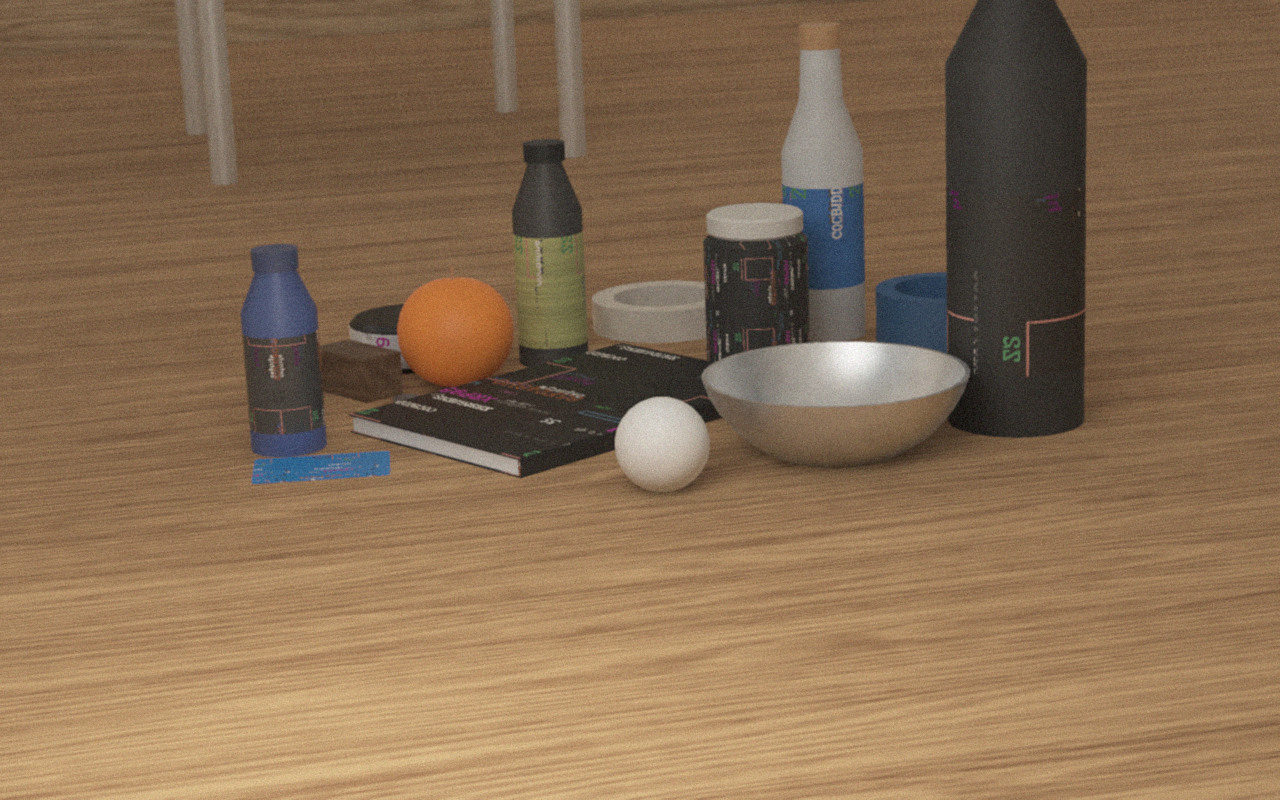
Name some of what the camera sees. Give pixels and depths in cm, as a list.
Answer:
- ball (662, 444): 146.0 cm
- jar (755, 278): 173.2 cm

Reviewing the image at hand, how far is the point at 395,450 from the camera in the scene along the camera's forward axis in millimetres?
1604

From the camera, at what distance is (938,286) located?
71.97 inches

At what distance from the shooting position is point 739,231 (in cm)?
172.9

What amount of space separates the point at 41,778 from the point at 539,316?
0.746 metres

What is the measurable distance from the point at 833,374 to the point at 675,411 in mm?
188

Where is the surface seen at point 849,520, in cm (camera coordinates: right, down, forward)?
(12.0, 6.9, 142.4)

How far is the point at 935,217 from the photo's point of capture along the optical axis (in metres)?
2.301

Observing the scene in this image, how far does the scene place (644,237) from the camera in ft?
7.421

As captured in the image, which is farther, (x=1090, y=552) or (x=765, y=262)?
(x=765, y=262)

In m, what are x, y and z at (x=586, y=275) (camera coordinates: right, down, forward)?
(-0.045, -0.105, 2.110)

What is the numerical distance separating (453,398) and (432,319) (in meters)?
0.071

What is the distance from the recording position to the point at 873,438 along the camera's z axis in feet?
4.882

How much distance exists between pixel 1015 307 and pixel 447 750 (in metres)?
0.582

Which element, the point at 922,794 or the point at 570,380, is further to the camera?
the point at 570,380

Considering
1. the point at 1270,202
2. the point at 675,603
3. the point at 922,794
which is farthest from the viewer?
the point at 1270,202

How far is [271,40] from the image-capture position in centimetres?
395.6

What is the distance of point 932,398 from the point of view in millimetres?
1489
